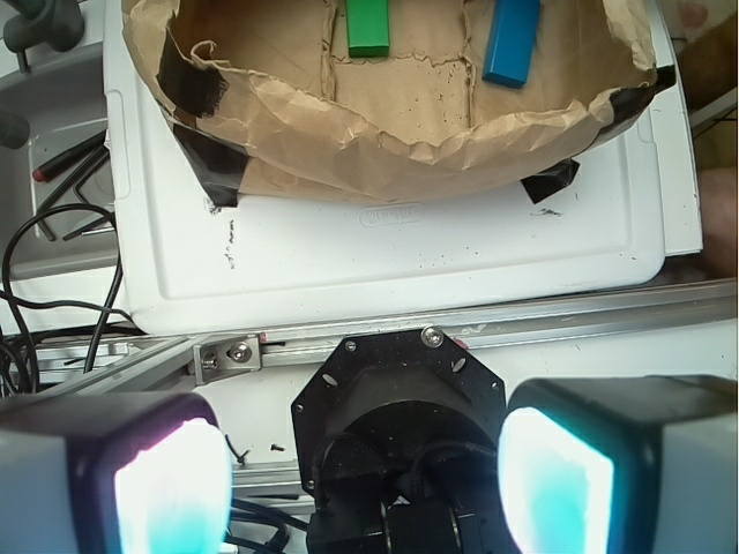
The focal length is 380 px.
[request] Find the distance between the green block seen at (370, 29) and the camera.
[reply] About 28.5 centimeters.
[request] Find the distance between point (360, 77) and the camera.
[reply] About 29.3 centimeters.
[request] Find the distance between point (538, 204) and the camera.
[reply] About 30.0 centimeters.
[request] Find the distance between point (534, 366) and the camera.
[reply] About 30.6 centimeters.
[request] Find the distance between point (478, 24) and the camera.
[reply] About 29.1 centimeters.
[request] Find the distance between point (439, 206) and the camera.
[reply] About 30.0 centimeters.
